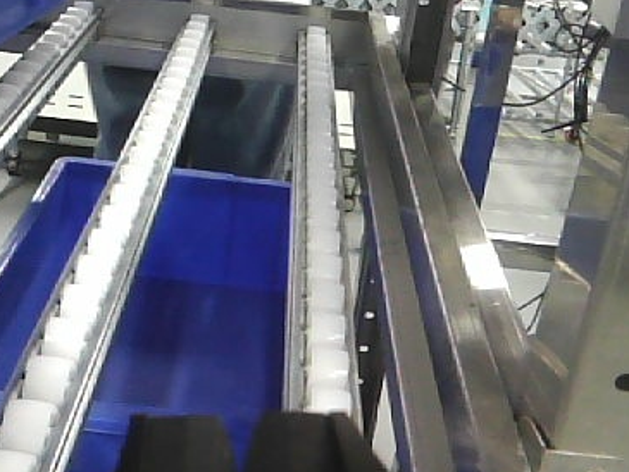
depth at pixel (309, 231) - 59.5 cm
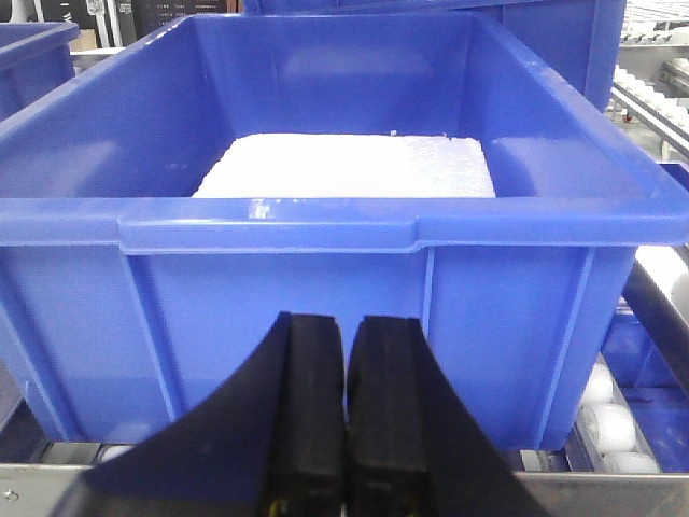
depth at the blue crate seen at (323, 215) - 21.3 cm
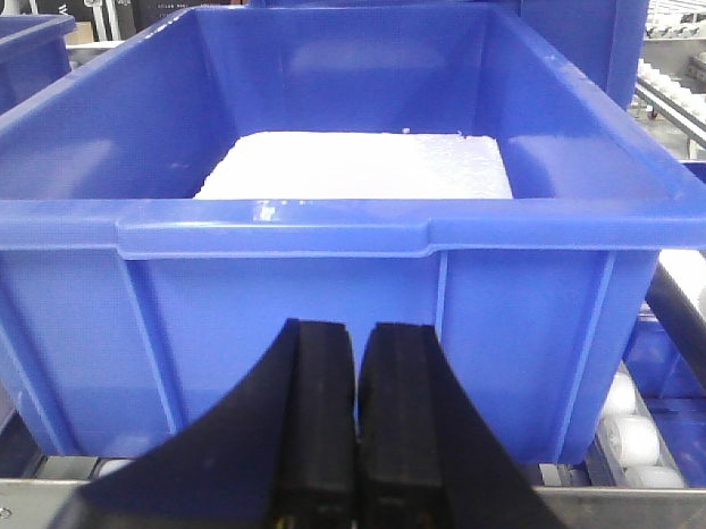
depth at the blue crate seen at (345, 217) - 21.4 cm
